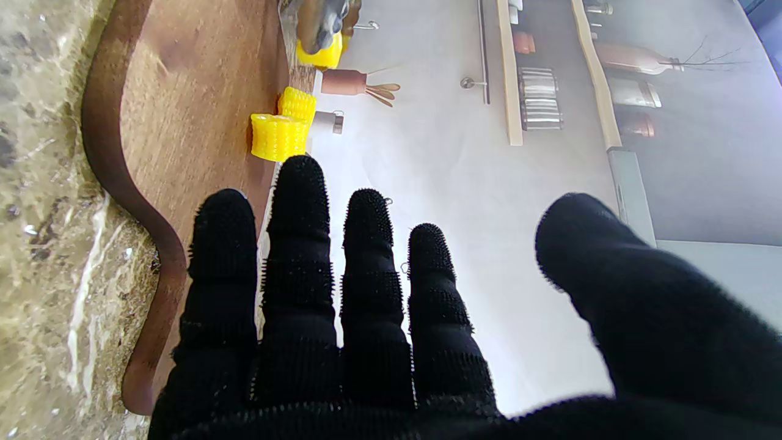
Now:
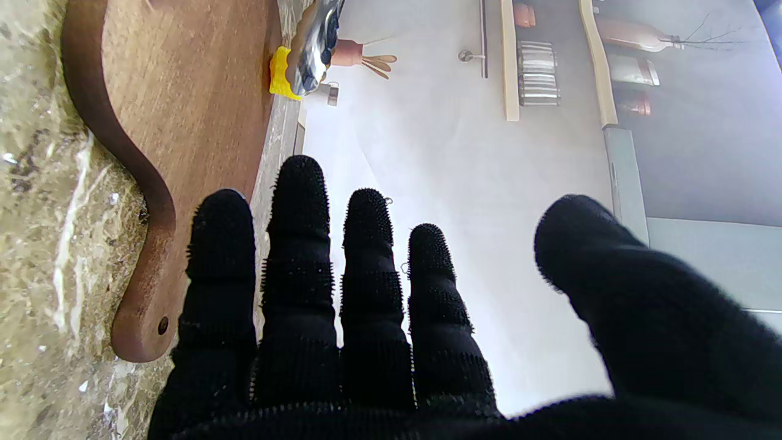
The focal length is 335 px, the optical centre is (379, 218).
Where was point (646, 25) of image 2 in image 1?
[645, 48]
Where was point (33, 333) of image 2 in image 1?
[47, 397]
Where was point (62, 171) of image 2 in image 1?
[79, 234]
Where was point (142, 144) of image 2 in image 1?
[155, 201]
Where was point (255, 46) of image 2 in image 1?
[264, 89]
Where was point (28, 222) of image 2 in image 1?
[46, 289]
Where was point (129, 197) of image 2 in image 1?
[142, 249]
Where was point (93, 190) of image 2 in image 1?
[107, 248]
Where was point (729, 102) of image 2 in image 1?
[733, 122]
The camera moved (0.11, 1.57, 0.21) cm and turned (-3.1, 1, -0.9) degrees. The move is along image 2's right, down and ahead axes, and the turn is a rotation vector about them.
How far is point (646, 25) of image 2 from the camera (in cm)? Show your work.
Same point in image 1: (645, 48)
Lens distortion: small
Without the rotation = (645, 48) rotated by (3.1, -1, 0.9) degrees = (646, 31)
Shift in y = 31 - 25 = 6 px, too small to triangulate
Depth by eye: about 73.8 cm
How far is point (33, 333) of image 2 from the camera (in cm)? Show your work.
Same point in image 1: (47, 397)
Lens distortion: too large to triangulate
Depth by eye: about 12.1 cm
